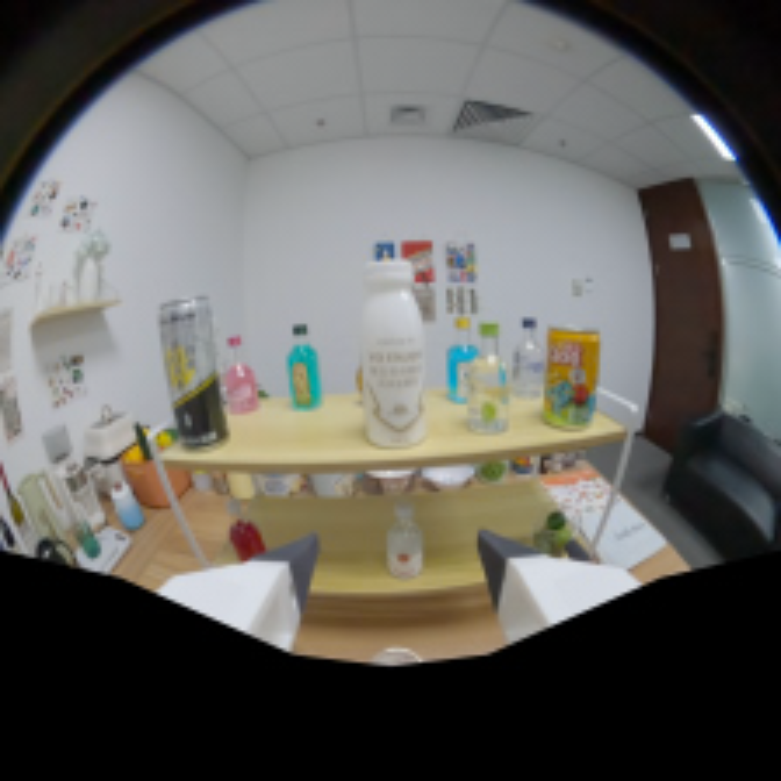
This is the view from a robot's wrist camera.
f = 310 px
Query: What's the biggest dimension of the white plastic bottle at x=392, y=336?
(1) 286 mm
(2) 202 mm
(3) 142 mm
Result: (3)
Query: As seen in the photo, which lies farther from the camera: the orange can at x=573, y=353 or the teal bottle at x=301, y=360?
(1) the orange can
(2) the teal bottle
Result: (2)
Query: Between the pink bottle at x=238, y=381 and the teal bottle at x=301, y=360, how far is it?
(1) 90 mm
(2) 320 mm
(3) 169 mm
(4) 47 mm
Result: (1)
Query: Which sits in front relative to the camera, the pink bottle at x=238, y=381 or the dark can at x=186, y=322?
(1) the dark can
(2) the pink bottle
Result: (1)
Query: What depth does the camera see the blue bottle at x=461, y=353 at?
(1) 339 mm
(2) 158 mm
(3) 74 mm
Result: (1)
